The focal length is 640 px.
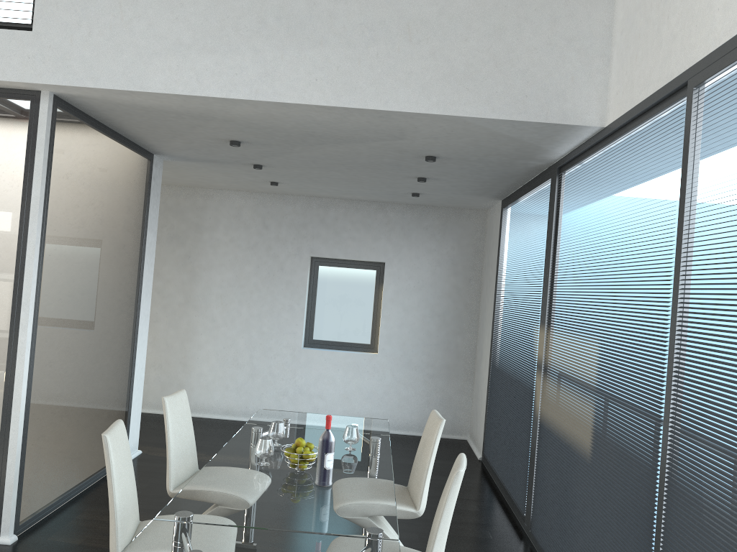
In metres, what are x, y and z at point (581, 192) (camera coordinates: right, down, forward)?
(1.36, -0.53, 4.07)

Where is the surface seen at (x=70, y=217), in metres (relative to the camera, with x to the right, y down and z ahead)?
(-1.97, -0.39, 4.23)

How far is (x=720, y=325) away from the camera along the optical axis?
2246mm

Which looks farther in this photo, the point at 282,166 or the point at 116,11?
the point at 282,166

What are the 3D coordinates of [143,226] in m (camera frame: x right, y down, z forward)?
(-1.95, -0.43, 5.54)

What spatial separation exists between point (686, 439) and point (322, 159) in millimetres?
3589

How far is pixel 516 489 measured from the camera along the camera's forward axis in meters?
4.99

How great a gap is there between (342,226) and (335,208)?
0.23 meters

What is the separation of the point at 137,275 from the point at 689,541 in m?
4.58

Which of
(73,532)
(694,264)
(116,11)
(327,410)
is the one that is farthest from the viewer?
(327,410)

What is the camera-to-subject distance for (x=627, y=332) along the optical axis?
315cm

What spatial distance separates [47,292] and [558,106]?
10.8ft

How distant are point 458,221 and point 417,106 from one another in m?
3.98

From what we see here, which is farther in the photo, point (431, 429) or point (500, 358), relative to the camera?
point (500, 358)

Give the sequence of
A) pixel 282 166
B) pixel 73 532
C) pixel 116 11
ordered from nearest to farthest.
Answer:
pixel 116 11
pixel 73 532
pixel 282 166

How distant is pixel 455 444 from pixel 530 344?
102 inches

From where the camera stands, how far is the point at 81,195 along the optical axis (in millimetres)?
4357

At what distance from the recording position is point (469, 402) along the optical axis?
749 cm

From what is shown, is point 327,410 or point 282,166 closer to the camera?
point 282,166

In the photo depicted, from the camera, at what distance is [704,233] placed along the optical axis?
7.97 ft

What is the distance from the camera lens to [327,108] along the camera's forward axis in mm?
3704

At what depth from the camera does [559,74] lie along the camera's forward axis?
12.0 feet

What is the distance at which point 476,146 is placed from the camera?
171 inches
